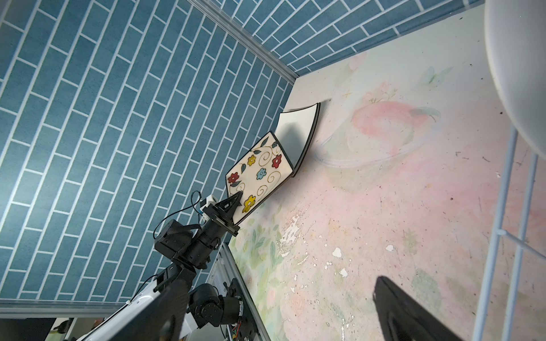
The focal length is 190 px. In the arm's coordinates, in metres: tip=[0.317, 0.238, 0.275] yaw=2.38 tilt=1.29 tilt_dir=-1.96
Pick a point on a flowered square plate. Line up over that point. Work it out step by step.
Flowered square plate: at (260, 172)
Spot straight below the gripper: (452, 315)
Error right in the image ~ -0.264 m
Error up in the image ~ 0.306 m
Image right, in the arm's axes = (cos(yaw), sin(yaw)) = (cos(2.38), sin(2.38)) = (-0.724, 0.690)
Image up, in the arm's axes = (-sin(yaw), cos(yaw)) = (-0.690, -0.724)
Move = error right * image right + error up * image up = -0.264 * (-0.724, 0.690) + 0.306 * (-0.690, -0.724) = (-0.020, -0.404) m
New position = tip + move = (0.317, 0.238) + (-0.020, -0.404) = (0.297, -0.166) m
Length of the move = sqrt((-0.020)**2 + (-0.404)**2) = 0.404 m
Already lined up (within 0.02 m)? 0.404 >= 0.02, so no
